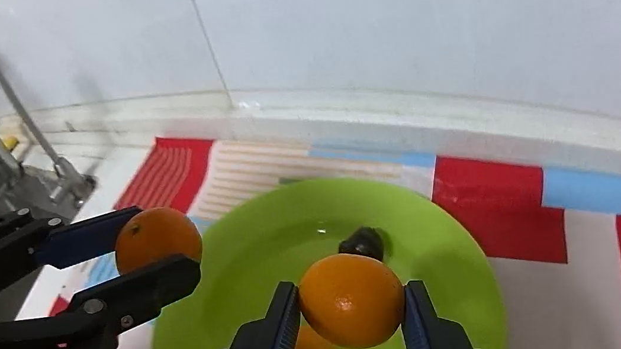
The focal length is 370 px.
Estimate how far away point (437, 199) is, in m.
0.262
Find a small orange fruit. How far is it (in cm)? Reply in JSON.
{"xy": [349, 294], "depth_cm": 10.4}
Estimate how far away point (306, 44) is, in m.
0.256
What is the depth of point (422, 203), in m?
0.244
